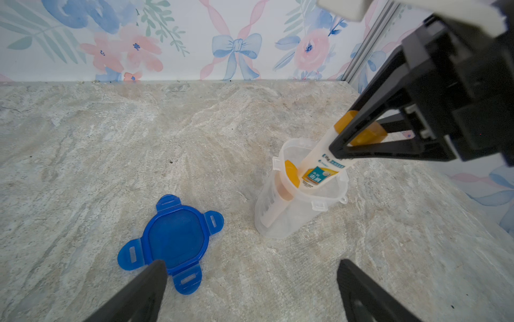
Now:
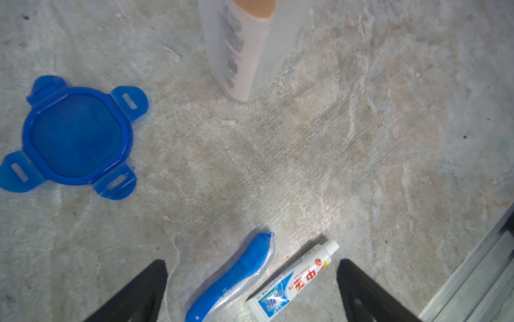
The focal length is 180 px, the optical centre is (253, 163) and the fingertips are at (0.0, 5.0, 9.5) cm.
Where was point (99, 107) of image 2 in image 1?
[194, 220]
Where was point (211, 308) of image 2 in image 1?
out of view
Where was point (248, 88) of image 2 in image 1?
[285, 230]
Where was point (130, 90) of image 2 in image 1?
[215, 214]
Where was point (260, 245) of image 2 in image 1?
out of view
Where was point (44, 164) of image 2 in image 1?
[149, 252]
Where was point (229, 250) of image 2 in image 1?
out of view
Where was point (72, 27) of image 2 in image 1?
[192, 171]
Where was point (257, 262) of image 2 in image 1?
out of view
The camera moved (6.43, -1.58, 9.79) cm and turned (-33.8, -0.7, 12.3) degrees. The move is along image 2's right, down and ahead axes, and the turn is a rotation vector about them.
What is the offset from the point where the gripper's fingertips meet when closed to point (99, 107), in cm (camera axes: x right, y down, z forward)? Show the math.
Same point in image 1: (194, 220)
Lens distortion: small
Without the rotation = (194, 220) rotated by (33.8, 0.7, -12.3) degrees = (200, 122)
Parallax in x = 200 - 99 = 101 px
Pixels from centre = 200 - 253 = -53 px
Depth = (focal length * move right - pixels from centre * move ahead) / parallax = (180 * 6.43 - (-53) * 9.79) / 101 = (1157.4 - (-518.87)) / 101 = 1676.27 / 101 = 16.6 cm
Right of the camera ~ -14.2 cm
Down from the camera ~ -4.9 cm
From the fingertips = (right, down, depth) - fingertips = (-14.2, -4.9, 16.6) - (0.0, 5.0, 9.5) = (-14.2, -9.9, 7.1) cm
Between the fingers? no
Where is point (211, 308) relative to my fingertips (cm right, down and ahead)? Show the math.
Same point in image 1: out of view, so can't triangulate
Depth ~ 15.9 cm
Right of the camera ~ -3.7 cm
Down from the camera ~ 12.0 cm
From the fingertips = (right, down, depth) - fingertips = (-3.7, 12.0, 15.9) - (0.0, 5.0, 9.5) = (-3.7, 7.0, 6.4) cm
Between the fingers? no
